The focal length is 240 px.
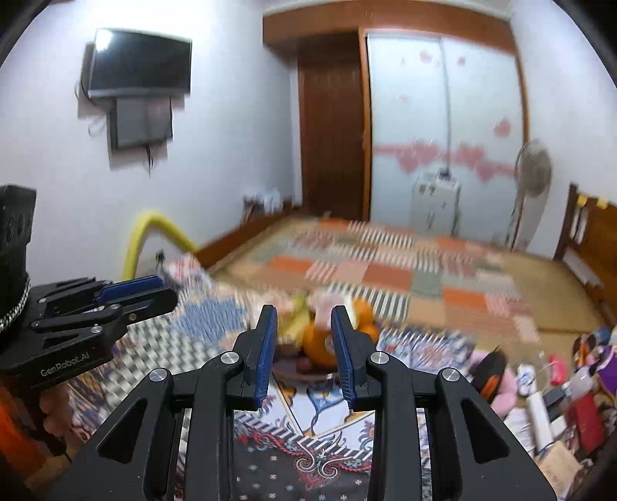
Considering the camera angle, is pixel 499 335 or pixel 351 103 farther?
pixel 351 103

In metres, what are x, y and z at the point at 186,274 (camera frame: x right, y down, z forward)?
(-0.396, 0.065, 0.756)

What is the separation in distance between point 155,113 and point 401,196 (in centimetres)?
198.7

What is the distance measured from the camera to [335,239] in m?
1.192

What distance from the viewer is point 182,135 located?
1296 mm

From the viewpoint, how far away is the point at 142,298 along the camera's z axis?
129 mm

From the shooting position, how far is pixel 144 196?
1.139m

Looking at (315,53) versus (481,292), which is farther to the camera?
(315,53)

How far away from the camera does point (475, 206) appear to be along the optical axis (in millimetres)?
1639

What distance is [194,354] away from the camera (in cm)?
31.0

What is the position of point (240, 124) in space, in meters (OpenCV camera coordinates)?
(-0.526, -1.136, 1.790)

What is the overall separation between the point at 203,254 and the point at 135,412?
0.901 metres

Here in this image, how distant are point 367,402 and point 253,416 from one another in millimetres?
221

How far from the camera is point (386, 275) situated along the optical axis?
853mm

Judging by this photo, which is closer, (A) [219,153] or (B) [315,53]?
(A) [219,153]

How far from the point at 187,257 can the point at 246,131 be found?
1559 mm

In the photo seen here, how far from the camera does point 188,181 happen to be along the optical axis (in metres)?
1.439
